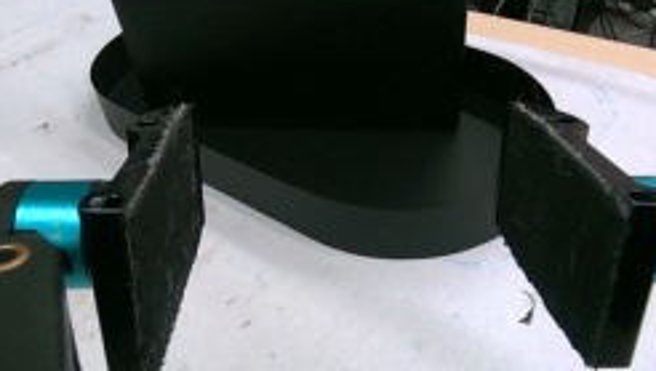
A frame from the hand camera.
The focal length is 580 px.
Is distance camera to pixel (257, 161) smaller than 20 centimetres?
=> no
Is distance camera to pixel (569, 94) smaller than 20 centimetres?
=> no
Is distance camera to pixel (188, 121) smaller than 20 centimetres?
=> yes
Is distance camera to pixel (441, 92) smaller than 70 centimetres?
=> yes
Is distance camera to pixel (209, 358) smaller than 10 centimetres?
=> no
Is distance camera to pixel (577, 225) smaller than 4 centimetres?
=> no
